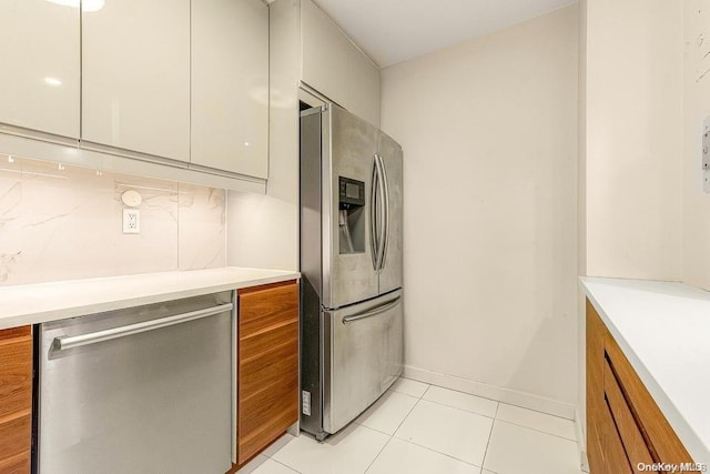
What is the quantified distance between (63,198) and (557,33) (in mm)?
2810

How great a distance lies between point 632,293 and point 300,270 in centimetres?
143

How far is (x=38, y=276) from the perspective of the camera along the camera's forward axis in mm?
1266

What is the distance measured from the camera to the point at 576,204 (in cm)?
184

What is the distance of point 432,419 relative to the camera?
187 centimetres

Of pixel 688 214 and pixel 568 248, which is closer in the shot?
pixel 688 214

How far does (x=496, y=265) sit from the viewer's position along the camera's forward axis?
2.10m

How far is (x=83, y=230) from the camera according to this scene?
1.39 m

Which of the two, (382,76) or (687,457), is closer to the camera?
(687,457)

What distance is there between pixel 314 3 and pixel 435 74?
1.00 metres

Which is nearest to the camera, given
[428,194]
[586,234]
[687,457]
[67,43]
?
[687,457]

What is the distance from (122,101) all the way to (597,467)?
2168 mm

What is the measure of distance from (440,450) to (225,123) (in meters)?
2.02

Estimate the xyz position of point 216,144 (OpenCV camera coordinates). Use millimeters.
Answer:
(-694, -463, 1538)

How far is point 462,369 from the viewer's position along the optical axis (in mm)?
2203

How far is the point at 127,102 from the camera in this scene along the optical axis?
120 cm

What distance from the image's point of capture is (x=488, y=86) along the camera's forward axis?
6.97ft

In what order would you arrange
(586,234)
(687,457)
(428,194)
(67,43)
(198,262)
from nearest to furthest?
1. (687,457)
2. (67,43)
3. (586,234)
4. (198,262)
5. (428,194)

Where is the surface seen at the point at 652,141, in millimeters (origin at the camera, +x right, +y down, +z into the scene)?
(1258, -403, 1293)

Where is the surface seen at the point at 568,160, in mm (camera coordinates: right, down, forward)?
(1305, -468, 1871)

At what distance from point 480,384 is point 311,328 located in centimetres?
131

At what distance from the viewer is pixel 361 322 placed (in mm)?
1815
